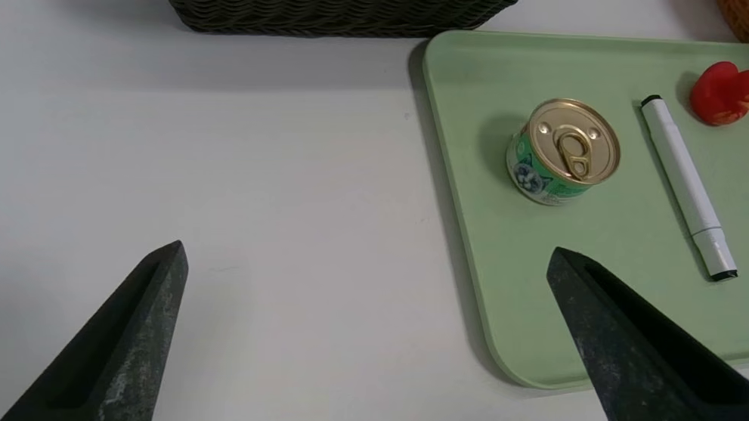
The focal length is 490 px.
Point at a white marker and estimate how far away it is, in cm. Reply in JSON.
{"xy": [683, 186], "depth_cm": 35.5}
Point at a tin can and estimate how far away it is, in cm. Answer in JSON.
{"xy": [563, 150], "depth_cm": 31.3}
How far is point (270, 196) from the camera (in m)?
0.305
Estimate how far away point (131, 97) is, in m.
0.312
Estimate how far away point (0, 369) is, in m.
0.243
